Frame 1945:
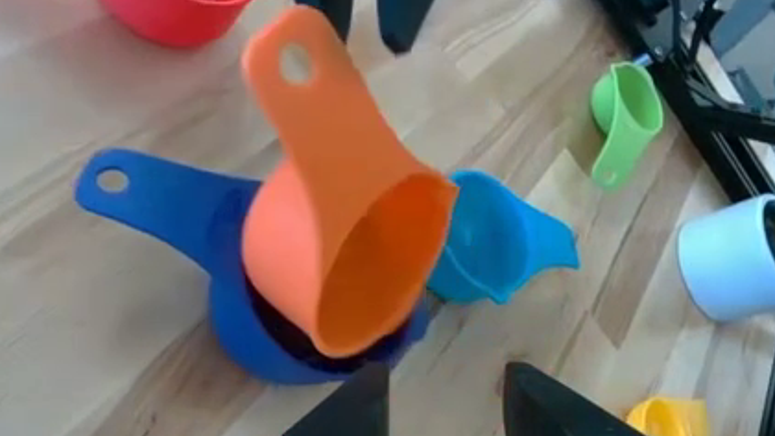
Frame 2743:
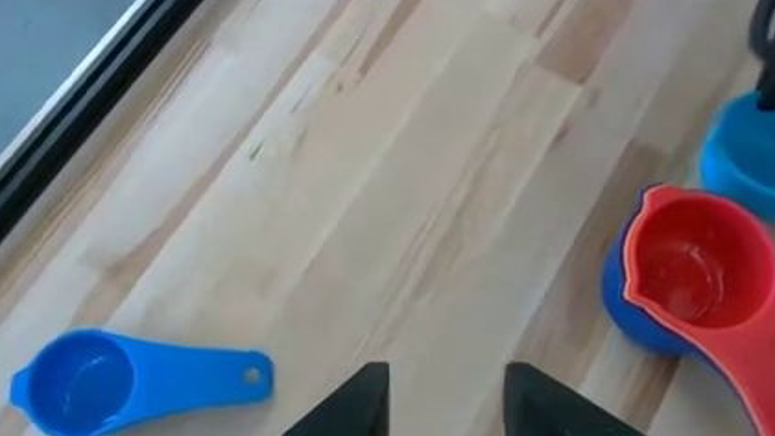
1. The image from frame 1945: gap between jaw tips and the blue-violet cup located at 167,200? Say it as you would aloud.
Sixteen centimetres
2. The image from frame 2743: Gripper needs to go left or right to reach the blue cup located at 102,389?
Left
